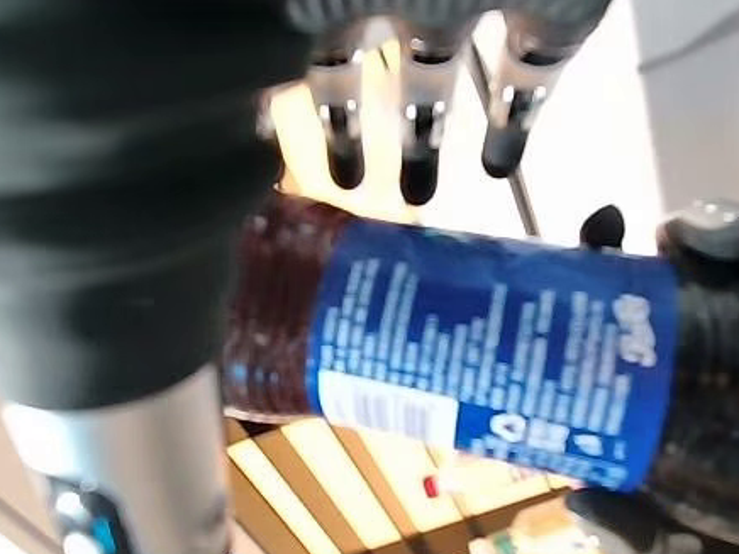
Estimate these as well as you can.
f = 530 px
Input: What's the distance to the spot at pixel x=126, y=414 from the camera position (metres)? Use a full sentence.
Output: Along the camera's viewing axis, the spot at pixel x=126, y=414 is 0.063 metres out.
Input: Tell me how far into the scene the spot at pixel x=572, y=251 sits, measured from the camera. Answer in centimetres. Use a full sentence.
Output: From the viewpoint of this photo, the spot at pixel x=572, y=251 is 12.4 centimetres away.
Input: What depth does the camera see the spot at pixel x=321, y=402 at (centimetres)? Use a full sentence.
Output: In this image, the depth of the spot at pixel x=321, y=402 is roughly 12.4 centimetres.
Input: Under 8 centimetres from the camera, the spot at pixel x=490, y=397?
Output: Nope
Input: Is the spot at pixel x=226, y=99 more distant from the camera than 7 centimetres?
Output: Nope
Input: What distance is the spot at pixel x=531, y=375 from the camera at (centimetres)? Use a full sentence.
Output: The spot at pixel x=531, y=375 appears at a camera distance of 11.1 centimetres.
